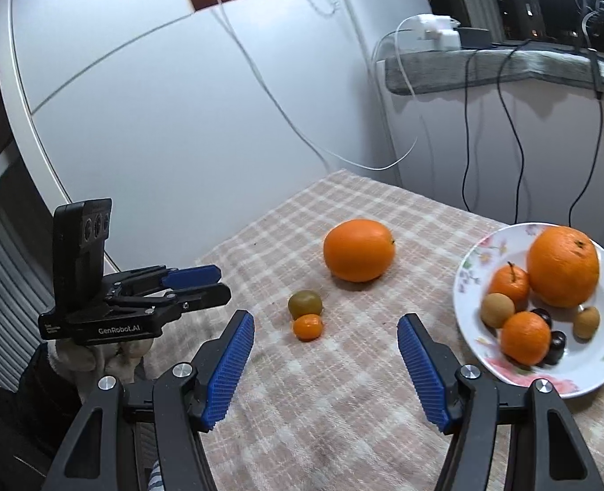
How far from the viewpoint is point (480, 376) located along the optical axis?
0.064m

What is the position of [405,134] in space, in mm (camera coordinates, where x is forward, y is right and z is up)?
(534, 222, 243)

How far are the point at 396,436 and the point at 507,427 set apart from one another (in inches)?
3.22

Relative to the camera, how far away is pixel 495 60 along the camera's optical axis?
0.256 meters

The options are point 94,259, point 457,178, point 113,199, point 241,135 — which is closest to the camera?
point 94,259

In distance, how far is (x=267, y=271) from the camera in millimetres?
351

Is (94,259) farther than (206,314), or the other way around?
(206,314)

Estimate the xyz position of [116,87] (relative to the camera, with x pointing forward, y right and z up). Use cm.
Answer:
(29.2, -28.9, 23.8)

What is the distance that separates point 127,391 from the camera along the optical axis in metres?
0.067

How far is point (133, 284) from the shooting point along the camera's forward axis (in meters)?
0.224

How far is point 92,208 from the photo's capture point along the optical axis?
0.169 metres

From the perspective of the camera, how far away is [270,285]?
0.329 meters

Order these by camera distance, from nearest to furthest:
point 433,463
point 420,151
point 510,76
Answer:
point 433,463 → point 510,76 → point 420,151

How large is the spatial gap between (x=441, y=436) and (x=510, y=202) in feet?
1.441

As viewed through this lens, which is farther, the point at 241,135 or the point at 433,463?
the point at 241,135

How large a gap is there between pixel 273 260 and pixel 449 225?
232mm

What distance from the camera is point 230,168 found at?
0.439 metres

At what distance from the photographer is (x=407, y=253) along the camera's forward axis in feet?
0.946

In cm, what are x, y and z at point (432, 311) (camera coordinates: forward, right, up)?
(22.0, 11.6, -6.0)

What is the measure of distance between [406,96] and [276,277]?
43.2 centimetres

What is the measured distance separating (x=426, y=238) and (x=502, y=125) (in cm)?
26.1

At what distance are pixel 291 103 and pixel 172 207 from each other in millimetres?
274
